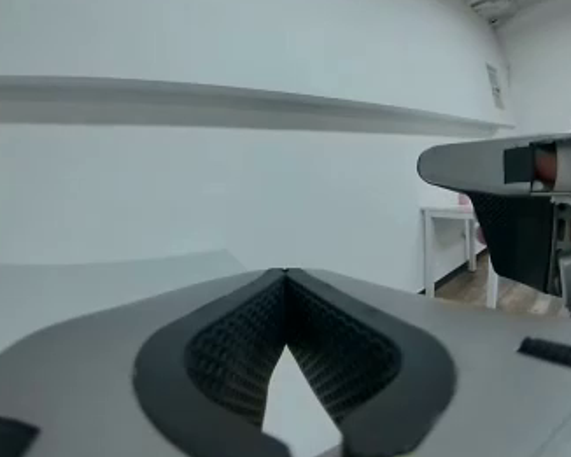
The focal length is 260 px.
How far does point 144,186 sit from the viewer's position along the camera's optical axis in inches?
40.50

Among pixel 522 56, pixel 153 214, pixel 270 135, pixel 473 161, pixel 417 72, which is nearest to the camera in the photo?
pixel 473 161

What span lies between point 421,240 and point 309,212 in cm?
106.4

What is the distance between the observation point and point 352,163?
5.002 ft

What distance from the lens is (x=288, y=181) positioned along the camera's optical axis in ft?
4.389

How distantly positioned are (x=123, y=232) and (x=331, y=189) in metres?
1.066

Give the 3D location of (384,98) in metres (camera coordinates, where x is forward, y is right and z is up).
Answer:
(1.396, 0.613, 0.753)

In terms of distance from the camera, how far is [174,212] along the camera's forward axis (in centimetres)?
110.8

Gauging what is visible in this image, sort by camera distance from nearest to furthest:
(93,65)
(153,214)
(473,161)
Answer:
(473,161), (93,65), (153,214)

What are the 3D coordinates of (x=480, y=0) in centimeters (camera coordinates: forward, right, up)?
(187.6, 238.6, 244.8)

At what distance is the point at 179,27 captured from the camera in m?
0.816

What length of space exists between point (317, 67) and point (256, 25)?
15.03 inches

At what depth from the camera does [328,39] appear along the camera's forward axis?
115.6 cm

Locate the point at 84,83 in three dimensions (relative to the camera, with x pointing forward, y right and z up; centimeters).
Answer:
(76.1, -79.3, 50.5)

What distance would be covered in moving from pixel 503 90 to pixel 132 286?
13.058 feet

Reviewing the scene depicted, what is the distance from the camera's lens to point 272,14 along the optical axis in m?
0.988

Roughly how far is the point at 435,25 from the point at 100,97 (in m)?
2.547

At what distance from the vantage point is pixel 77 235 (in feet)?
3.085

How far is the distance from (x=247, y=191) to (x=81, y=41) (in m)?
0.964

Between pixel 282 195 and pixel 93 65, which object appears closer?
pixel 93 65

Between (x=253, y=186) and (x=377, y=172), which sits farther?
(x=377, y=172)

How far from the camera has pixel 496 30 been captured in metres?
2.320

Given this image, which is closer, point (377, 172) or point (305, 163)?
point (305, 163)
